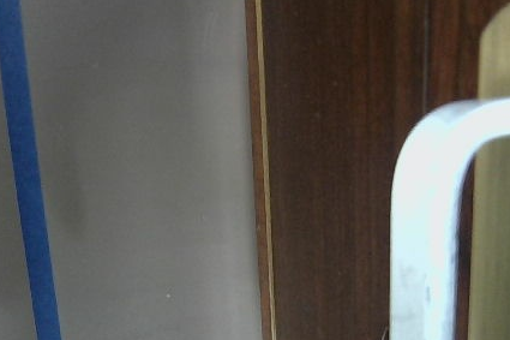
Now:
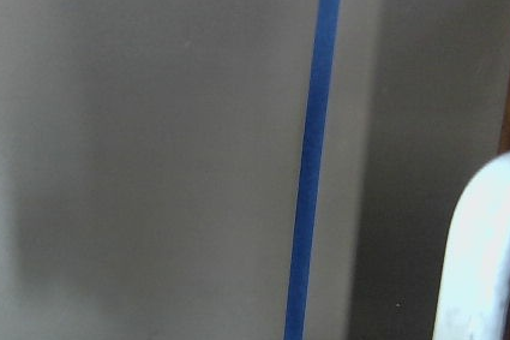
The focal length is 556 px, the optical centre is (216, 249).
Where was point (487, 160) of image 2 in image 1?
[237, 126]
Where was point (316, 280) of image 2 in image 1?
[64, 285]
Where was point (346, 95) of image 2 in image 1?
[50, 77]
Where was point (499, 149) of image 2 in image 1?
[248, 113]
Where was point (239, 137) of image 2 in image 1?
out of view
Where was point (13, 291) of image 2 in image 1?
out of view
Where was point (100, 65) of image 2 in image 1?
out of view
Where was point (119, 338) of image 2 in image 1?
out of view
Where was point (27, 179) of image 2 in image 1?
out of view
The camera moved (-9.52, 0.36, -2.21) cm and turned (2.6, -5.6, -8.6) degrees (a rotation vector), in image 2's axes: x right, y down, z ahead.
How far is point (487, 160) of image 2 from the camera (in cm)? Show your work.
In image 1: (237, 126)
Lens distortion: small
Corrected for the turn = (237, 126) rotated by (-2.6, 5.6, 8.6) degrees = (308, 160)
Parallax in x = 308 - 487 = -179 px
Pixels from centre = 308 - 216 = 92 px
Depth = (focal length * move right - pixels from centre * move ahead) / parallax = (556 * (-9.52) - 92 * (-2.21)) / (-179) = (-5293.12 - (-203.32)) / (-179) = -5089.8 / (-179) = 28.4 cm
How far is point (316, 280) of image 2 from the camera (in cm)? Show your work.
In image 1: (64, 285)
Lens distortion: small
Corrected for the turn = (64, 285) rotated by (-2.6, 5.6, 8.6) degrees = (115, 291)
Parallax in x = 115 - 316 = -201 px
Pixels from centre = 115 - 216 = -101 px
Depth = (focal length * move right - pixels from centre * move ahead) / parallax = (556 * (-9.52) - (-101) * (-2.21)) / (-201) = (-5293.12 - 223.21) / (-201) = -5516.33 / (-201) = 27.4 cm
